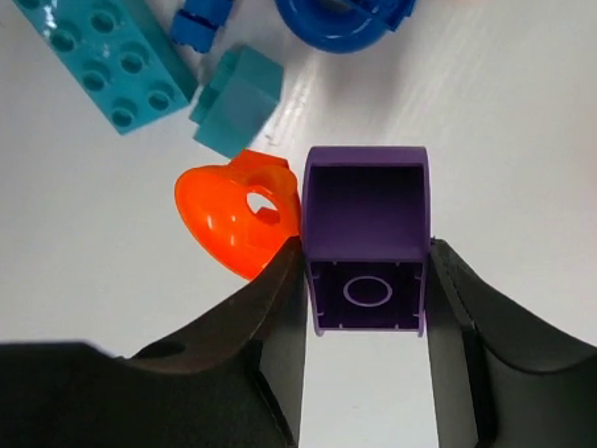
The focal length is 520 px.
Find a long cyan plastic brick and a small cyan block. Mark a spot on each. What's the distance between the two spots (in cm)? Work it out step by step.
Long cyan plastic brick: pixel (97, 28), depth ≈ 17.4 cm
Small cyan block: pixel (237, 99), depth ≈ 18.5 cm
Difference across the image ≈ 5.0 cm
Depth difference = 18.5 − 17.4 = 1.1 cm
Distance = √(difference across the image² + depth difference²) = √(5.0² + 1.1²) = 5.1 cm
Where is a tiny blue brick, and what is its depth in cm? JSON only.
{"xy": [201, 12], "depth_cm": 19.0}
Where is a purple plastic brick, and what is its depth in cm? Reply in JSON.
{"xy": [366, 198], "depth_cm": 13.3}
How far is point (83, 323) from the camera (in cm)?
27.6
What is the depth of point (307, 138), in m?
0.230
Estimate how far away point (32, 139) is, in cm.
21.6
